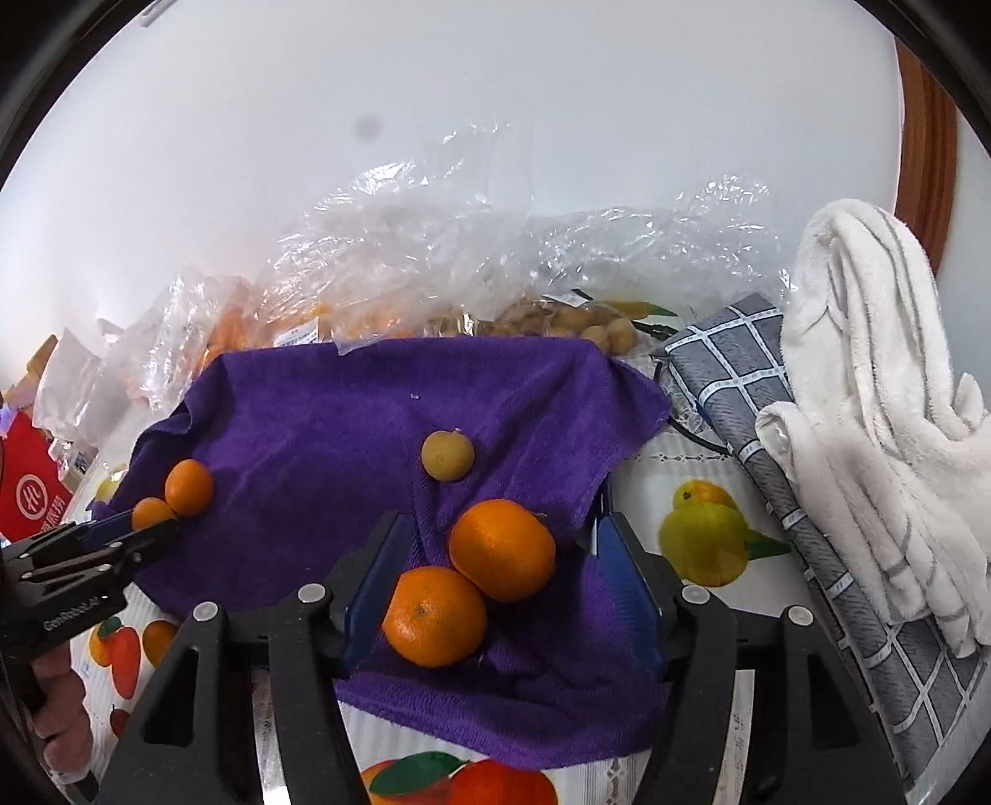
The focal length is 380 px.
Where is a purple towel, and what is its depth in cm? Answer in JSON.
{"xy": [308, 439], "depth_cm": 23.4}
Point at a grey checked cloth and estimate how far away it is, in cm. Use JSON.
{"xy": [728, 365], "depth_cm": 20.0}
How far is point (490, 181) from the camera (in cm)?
22.1
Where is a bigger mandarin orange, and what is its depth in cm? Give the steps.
Position in the image: (500, 546)
Edges: (474, 584), (533, 514)
Size in the image = √((533 - 474)² + (584 - 514)²) = 92 px
Real size ≈ 3.4 cm
Depth = focal length · real size / size in the image = 380 · 3.4 / 92 = 14.0 cm
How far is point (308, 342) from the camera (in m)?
0.275
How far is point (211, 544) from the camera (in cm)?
17.6
